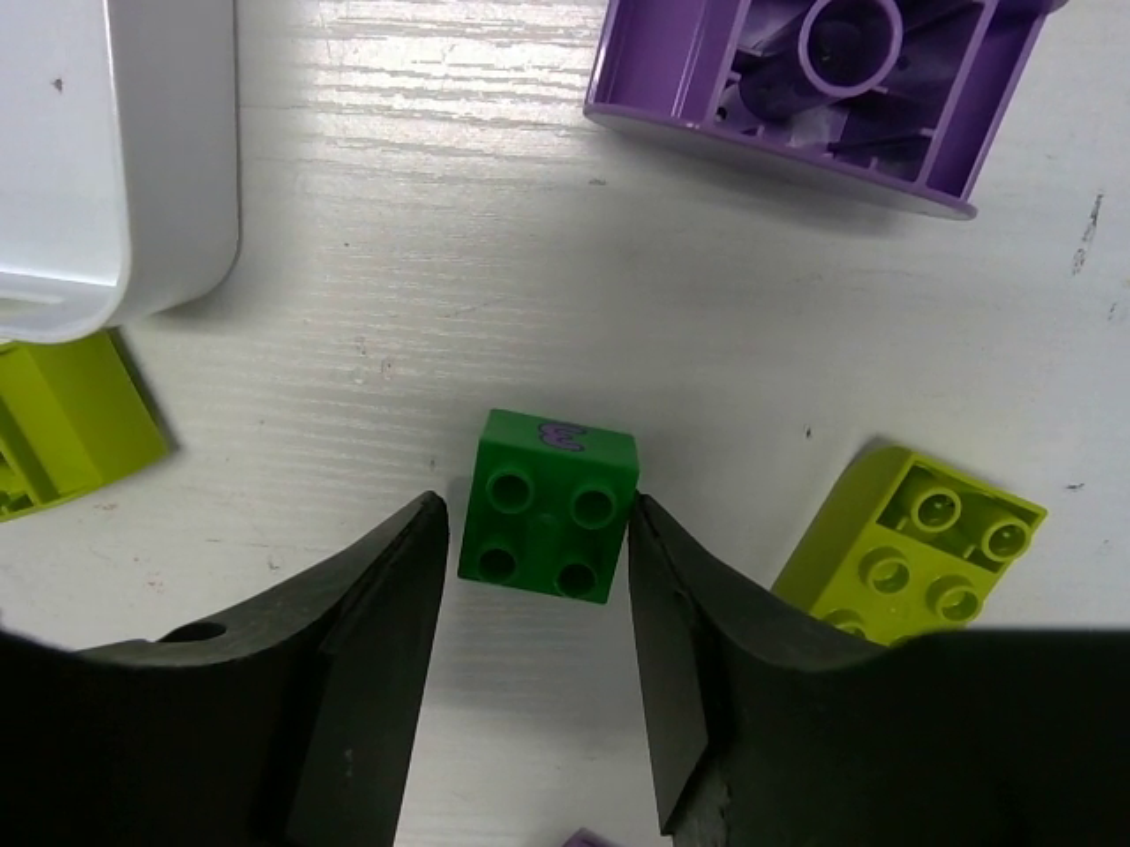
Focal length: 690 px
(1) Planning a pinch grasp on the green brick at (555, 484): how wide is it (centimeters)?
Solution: Roughly 3.0 centimeters
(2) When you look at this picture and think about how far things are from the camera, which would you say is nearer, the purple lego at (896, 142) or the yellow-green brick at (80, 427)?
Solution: The purple lego
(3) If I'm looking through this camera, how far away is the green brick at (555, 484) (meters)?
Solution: Roughly 0.132 meters
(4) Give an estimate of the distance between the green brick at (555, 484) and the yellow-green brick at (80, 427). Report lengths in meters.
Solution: Roughly 0.093 meters
